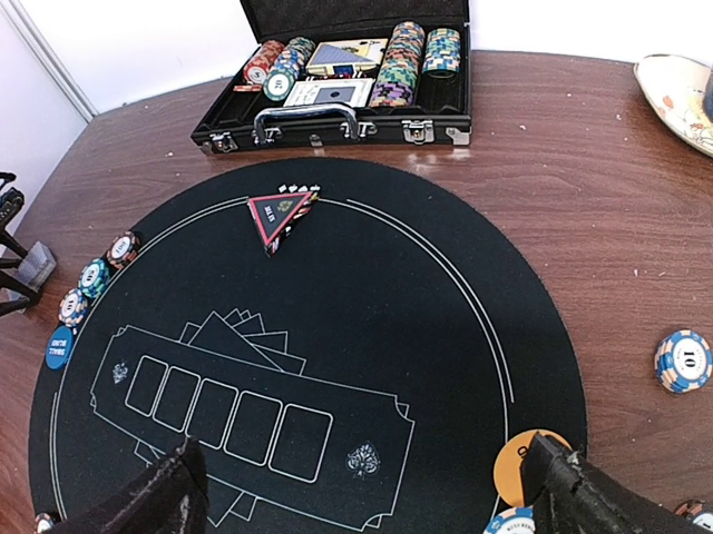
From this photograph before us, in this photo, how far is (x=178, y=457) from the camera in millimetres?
79

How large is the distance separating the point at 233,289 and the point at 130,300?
0.385 feet

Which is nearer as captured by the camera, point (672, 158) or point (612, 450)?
point (612, 450)

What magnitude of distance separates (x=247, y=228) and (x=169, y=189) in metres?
0.146

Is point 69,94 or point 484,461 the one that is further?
point 69,94

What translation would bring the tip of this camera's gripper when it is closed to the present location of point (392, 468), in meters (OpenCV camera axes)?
(0.016, 0.064, 0.105)

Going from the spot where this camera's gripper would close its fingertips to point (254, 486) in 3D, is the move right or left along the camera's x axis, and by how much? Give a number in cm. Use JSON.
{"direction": "left", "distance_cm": 7.0}

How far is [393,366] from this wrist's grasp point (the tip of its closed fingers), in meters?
0.140

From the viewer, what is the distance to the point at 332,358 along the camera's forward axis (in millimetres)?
242

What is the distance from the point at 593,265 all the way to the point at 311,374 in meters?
0.211

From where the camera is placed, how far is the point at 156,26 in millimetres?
465

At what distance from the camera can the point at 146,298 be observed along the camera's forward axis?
30.5cm

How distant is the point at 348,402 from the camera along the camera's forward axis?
22.5 centimetres

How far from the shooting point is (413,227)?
283 millimetres

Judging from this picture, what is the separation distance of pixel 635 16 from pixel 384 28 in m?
0.328

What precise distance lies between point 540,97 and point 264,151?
0.299m

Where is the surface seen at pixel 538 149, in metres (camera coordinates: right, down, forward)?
(0.158, -0.103, 0.303)

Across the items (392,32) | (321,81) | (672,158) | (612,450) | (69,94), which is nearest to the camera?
(612,450)

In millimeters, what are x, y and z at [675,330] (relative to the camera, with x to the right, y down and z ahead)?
(216, 46, 196)

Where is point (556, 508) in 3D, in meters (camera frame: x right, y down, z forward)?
(0.050, 0.063, 0.074)

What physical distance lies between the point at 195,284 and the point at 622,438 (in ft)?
1.103

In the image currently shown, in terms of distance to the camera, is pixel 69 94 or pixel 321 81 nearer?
pixel 321 81

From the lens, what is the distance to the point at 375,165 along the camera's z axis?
32.7 centimetres

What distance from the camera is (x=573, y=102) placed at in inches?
12.95

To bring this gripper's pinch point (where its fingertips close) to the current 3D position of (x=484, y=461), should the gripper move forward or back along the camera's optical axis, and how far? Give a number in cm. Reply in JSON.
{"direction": "forward", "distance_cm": 9.6}

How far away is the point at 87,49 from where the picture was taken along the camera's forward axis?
0.504 metres

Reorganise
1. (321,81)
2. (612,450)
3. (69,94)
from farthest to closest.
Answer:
(69,94) > (321,81) > (612,450)
